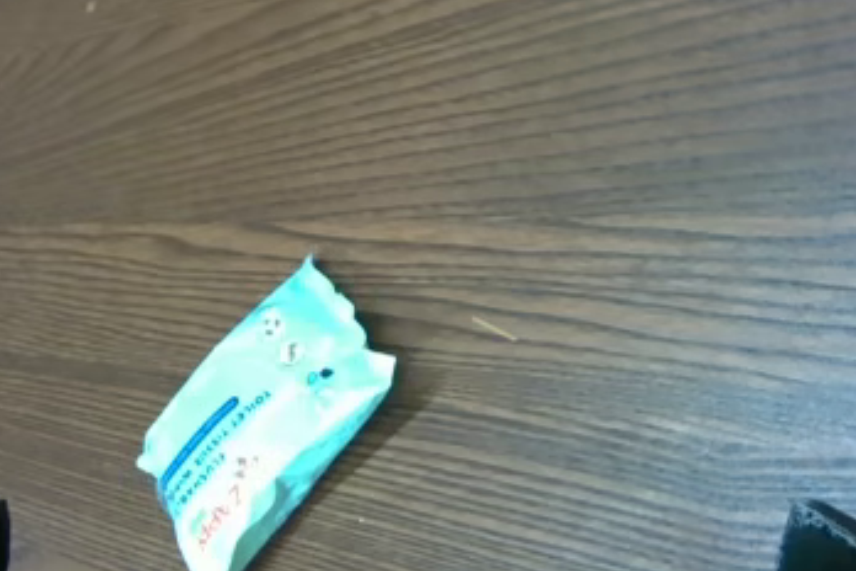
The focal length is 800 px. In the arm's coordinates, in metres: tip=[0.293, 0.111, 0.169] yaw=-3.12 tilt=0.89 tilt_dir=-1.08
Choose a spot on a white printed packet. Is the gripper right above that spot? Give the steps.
White printed packet: pixel (281, 392)
Spot straight below the gripper: (674, 535)
Offset right in the image: about -0.132 m
Offset up in the image: about 0.050 m
Image right, in the arm's axes = (cos(yaw), sin(yaw)) = (cos(-3.12), sin(-3.12)) = (-1.000, -0.022)
Image up, in the arm's axes = (-sin(yaw), cos(yaw)) = (0.022, -1.000)
Move = offset right * image right + offset up * image up = -0.132 * (-1.000, -0.022) + 0.050 * (0.022, -1.000) = (0.133, -0.047) m
Goal = tip + move = (0.293, 0.111) + (0.133, -0.047) = (0.426, 0.064) m
Length of the move = sqrt(0.133^2 + (-0.047)^2) = 0.141 m
Lined up (within 0.02 m)? 0.141 >= 0.02, so no
